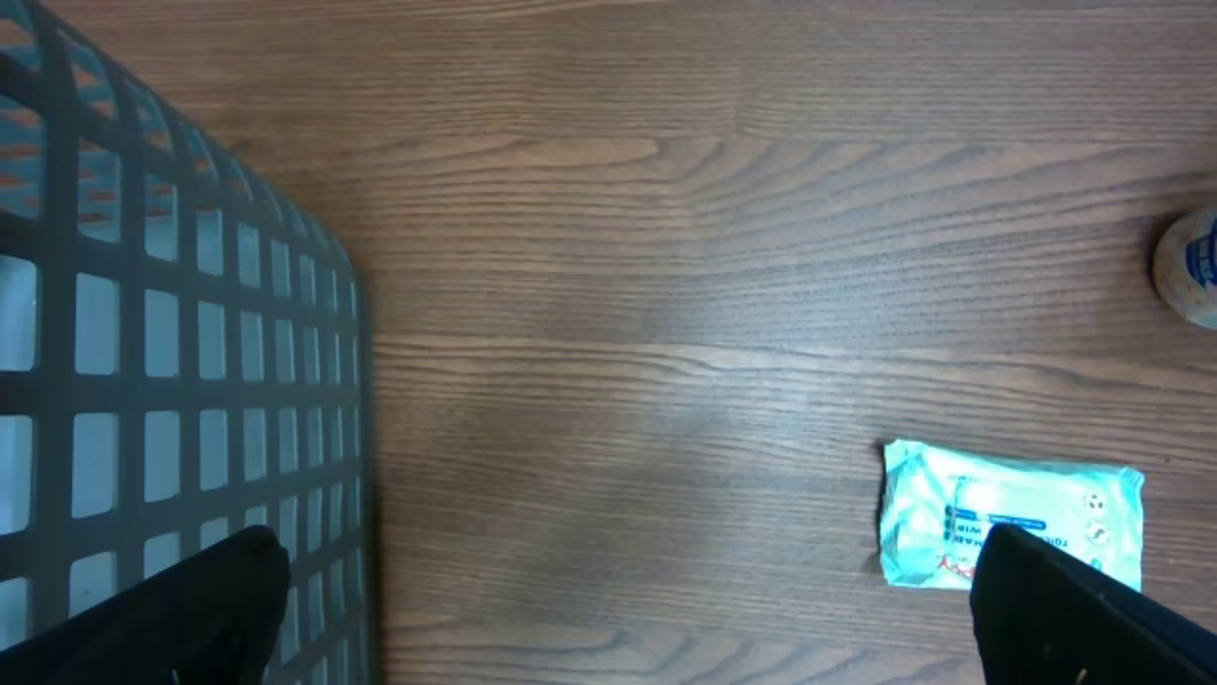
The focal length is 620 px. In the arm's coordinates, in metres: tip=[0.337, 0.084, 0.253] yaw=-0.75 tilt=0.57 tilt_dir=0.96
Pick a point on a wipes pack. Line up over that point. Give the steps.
Wipes pack: at (957, 491)
Going straight down, the gripper lands at: (650, 454)
Gap right in the picture ≈ 0.158 m
Gap up in the picture ≈ -0.015 m
Picture right, in the arm's axes = (cos(yaw), sin(yaw)) = (cos(-0.75), sin(-0.75)) = (0.732, -0.682)
Picture up, in the arm's axes = (-sin(yaw), cos(yaw)) = (0.682, 0.732)
Move = gap right * picture right + gap up * picture up = 0.158 * (0.732, -0.682) + (-0.015) * (0.682, 0.732) = (0.105, -0.119) m
New position = tip + move = (0.337, 0.084) + (0.105, -0.119) = (0.442, -0.035) m
Distance to move = sqrt(0.105^2 + (-0.119)^2) = 0.159 m
Lined up to begin with (within 0.02 m)? 0.159 >= 0.02, so no
